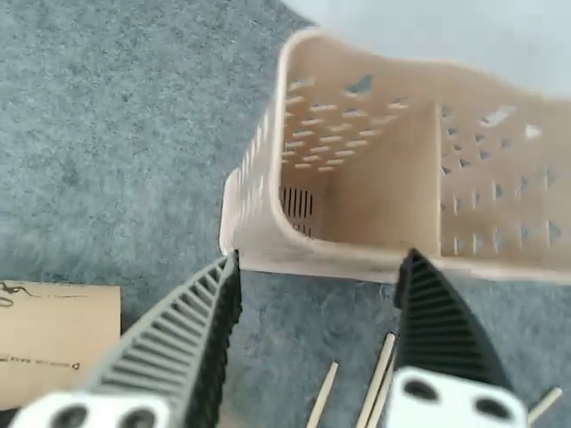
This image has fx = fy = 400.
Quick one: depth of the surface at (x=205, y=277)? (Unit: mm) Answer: 113
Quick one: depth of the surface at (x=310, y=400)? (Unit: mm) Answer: 267
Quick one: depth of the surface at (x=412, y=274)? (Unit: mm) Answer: 118
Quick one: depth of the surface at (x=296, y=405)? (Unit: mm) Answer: 264
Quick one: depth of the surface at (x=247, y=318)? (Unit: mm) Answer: 268
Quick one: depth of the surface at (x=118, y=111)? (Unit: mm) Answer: 274
